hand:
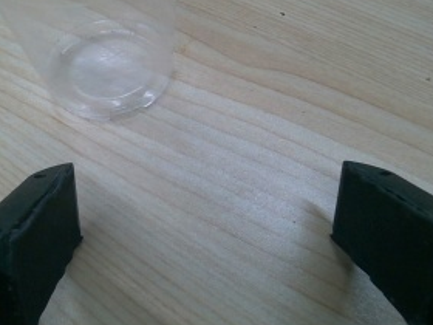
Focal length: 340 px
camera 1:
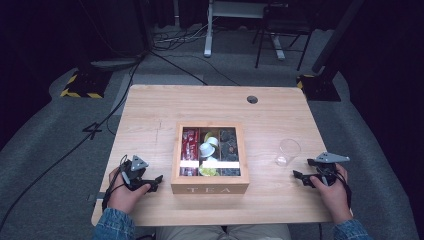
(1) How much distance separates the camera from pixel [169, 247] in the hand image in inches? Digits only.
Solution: 3.9
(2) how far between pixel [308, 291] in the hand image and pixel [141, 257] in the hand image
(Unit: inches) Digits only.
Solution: 1.9
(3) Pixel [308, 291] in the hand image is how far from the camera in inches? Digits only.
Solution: 3.9
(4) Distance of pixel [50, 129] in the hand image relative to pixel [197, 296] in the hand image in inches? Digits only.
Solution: 3.0
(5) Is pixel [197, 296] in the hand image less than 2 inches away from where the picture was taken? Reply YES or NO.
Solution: NO
